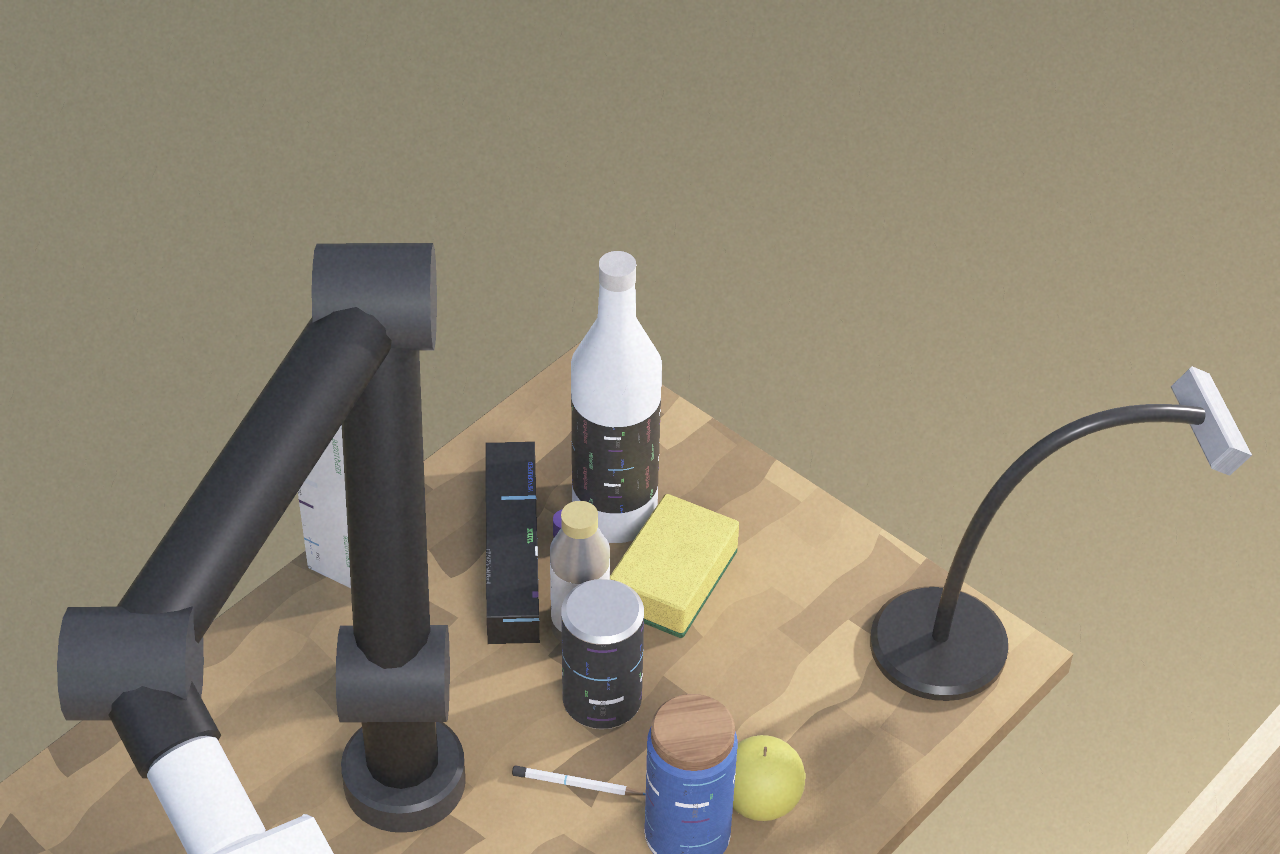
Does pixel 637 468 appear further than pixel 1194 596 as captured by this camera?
No

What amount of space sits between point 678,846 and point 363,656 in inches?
11.36

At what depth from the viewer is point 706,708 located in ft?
5.889

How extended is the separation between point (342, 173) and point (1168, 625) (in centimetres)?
137.2

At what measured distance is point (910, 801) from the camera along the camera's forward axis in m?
1.918

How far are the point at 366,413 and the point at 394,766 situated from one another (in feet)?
1.073

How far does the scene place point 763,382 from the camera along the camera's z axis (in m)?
3.226

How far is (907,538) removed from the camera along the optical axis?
3.041m

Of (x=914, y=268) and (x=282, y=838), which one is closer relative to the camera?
(x=282, y=838)

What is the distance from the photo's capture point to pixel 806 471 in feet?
10.226

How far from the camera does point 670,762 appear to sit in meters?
1.773

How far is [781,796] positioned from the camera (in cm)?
186.4

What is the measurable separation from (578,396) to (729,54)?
1.822m

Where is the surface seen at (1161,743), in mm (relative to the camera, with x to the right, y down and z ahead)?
(619, 376, 2829)

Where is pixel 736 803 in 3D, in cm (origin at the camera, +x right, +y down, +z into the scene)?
(7.6, 29.6, 187.4)

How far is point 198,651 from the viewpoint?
156.4 cm

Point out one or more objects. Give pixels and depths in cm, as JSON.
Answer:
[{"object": "sponge", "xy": [677, 562], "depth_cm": 203.2}, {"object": "pencil", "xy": [575, 781], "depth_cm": 191.6}]

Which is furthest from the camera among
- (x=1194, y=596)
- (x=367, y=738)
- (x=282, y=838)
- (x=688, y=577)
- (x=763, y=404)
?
(x=763, y=404)
